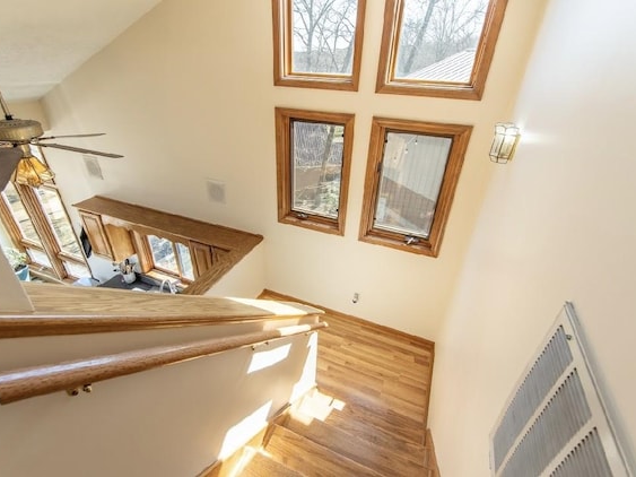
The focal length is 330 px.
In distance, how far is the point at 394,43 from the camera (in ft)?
8.67

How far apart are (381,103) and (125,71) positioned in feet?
9.43

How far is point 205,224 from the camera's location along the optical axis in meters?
4.23

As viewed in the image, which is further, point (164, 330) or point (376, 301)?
point (376, 301)

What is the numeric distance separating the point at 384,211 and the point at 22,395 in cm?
317

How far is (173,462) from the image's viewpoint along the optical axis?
1.18 m

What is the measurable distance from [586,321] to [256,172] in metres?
3.17

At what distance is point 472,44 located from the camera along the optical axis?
2.53 m

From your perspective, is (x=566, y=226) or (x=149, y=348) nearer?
(x=149, y=348)

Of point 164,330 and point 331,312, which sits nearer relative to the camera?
point 164,330

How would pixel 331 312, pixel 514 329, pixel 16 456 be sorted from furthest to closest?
pixel 331 312, pixel 514 329, pixel 16 456

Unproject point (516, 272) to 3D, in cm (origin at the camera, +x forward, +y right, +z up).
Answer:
(154, 91, -16)

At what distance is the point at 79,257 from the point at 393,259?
5.60 m

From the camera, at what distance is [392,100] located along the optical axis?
277 cm

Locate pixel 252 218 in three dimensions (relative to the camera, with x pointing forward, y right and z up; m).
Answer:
(3.94, -0.80, 0.24)

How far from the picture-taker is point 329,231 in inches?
142

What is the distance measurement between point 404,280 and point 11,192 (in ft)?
21.7

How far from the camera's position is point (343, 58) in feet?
9.38

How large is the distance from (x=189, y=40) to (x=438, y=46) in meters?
2.30

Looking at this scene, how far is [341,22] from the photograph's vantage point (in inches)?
108

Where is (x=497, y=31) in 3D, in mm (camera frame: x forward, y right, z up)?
(2323, 1246, 1442)

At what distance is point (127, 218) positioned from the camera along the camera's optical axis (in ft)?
14.4

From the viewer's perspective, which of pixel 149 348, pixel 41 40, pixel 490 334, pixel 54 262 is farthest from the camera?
pixel 54 262
